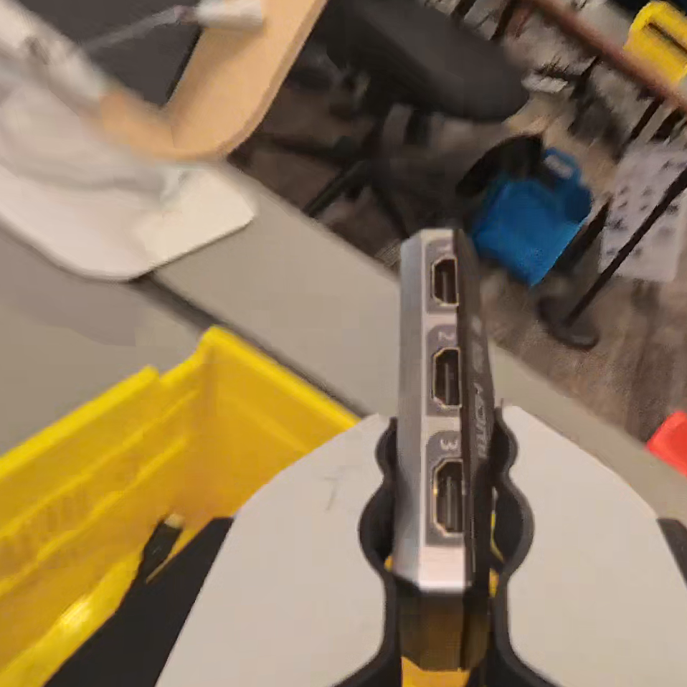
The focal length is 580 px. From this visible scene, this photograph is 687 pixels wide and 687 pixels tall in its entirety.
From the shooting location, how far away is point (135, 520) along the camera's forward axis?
0.863 feet

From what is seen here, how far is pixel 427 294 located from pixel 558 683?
91 mm

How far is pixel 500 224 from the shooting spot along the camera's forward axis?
1.99 m

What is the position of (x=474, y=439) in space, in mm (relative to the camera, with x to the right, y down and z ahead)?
(26, 19, 106)

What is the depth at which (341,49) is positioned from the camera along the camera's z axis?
1.51 metres

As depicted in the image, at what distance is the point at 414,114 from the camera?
1620mm

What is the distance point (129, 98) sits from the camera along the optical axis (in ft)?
1.00

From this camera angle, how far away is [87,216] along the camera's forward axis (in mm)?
435

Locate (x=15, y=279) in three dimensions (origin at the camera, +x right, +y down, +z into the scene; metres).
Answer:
(-0.175, -0.028, 0.380)

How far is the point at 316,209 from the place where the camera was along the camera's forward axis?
1.66m

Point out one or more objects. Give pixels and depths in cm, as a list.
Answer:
- yellow bin [60, 483]: 20.8 cm
- switch [444, 423]: 10.8 cm

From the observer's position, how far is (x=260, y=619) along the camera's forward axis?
7.3cm

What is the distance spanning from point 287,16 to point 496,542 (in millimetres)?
257
